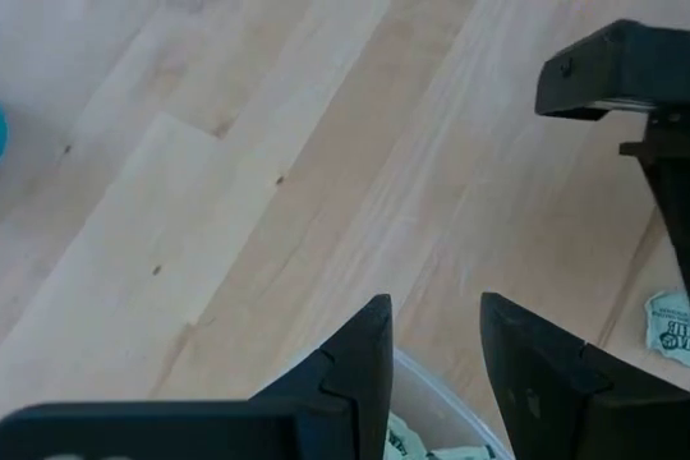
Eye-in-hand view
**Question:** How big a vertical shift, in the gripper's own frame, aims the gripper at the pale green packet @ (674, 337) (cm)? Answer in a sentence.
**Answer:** Relative to where the jaws point in the wrist view, the pale green packet @ (674, 337) is 6 cm down.

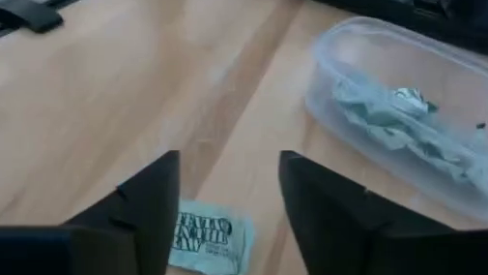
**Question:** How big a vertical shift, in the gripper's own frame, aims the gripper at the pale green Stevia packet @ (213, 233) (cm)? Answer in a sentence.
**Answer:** Relative to where the jaws point in the wrist view, the pale green Stevia packet @ (213, 233) is 5 cm down.

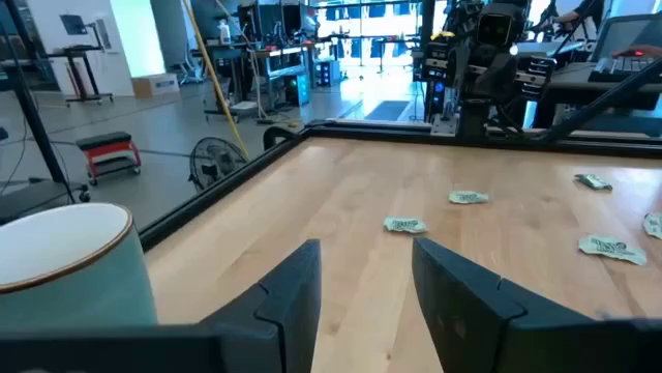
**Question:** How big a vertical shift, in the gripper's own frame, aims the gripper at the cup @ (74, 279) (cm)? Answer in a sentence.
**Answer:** Relative to where the jaws point in the wrist view, the cup @ (74, 279) is 5 cm down.

